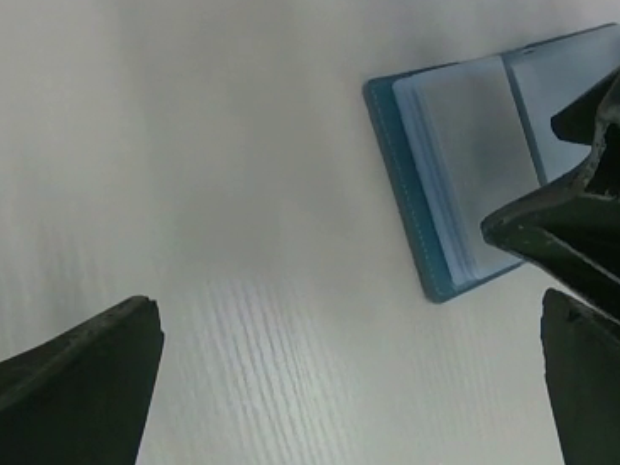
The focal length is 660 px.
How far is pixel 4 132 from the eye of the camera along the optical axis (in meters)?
0.219

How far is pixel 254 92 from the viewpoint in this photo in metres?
0.262

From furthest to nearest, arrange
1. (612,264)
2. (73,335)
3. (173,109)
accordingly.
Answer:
(173,109), (612,264), (73,335)

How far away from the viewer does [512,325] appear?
31.2cm

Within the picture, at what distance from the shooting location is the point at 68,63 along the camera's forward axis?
230 mm

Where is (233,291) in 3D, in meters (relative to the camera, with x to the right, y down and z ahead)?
(-0.028, 0.022, 0.249)

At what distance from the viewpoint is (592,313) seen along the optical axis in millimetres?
124

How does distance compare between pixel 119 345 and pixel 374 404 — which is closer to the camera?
pixel 119 345

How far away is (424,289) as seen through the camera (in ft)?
0.950

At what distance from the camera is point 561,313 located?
0.430 ft

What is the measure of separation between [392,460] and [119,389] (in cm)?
17.7

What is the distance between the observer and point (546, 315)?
14.2 cm

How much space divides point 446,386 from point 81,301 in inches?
6.24

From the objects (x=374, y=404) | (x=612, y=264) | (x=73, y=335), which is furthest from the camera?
(x=374, y=404)

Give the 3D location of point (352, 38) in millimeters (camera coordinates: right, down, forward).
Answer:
(19, -85, 287)

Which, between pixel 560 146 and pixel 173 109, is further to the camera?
pixel 560 146

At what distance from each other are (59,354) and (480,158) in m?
0.232

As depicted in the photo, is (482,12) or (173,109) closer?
(173,109)

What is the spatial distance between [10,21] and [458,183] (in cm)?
18.7

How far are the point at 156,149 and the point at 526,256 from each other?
148 millimetres

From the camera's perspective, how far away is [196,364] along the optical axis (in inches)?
9.44

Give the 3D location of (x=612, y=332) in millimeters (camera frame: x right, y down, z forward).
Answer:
(53, 18, 114)
